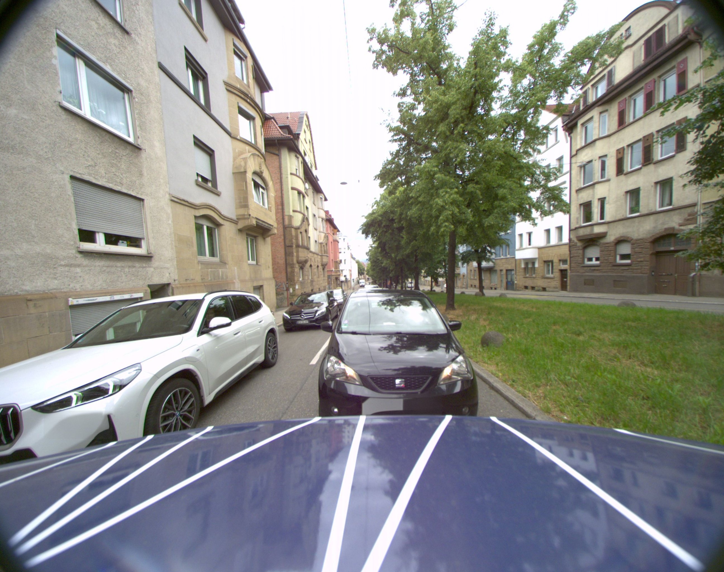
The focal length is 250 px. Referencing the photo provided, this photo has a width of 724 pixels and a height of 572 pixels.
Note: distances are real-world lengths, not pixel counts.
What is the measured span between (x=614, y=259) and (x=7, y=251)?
2917cm

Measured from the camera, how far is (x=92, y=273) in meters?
6.13

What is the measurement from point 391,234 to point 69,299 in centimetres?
1392

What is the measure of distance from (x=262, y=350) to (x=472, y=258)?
1699cm

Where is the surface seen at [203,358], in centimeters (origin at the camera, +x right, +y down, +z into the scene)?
(-198, 86, 315)

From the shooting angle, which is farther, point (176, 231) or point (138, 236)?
point (176, 231)

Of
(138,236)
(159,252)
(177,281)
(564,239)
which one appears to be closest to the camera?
(138,236)

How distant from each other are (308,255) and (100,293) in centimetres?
1895

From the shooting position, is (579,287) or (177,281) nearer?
(177,281)

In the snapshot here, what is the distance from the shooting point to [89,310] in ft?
19.7

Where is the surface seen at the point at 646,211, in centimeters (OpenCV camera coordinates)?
(1857, -506, 1669)

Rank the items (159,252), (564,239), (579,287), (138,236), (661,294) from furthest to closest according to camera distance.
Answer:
(564,239) → (579,287) → (661,294) → (159,252) → (138,236)

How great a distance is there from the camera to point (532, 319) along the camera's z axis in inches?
316

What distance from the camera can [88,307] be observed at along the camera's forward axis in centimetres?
589

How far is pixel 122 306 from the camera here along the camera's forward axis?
682 centimetres

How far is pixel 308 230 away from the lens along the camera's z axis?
25.5 m

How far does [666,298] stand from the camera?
15150mm

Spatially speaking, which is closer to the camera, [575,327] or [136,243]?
[575,327]

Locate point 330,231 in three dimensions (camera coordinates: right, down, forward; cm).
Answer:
(-607, -1072, 4759)

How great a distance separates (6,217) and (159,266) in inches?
135

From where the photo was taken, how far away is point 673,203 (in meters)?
15.2

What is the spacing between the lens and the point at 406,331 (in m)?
4.13

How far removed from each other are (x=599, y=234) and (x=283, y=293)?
25972 mm
